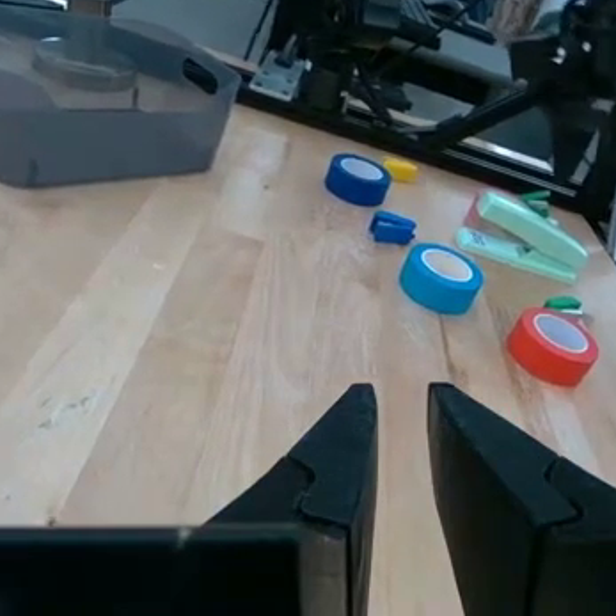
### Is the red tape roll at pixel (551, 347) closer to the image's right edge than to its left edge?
yes

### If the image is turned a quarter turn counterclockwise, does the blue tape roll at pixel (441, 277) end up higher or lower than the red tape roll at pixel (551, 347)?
lower

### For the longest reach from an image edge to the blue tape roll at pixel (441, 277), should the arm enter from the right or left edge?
left

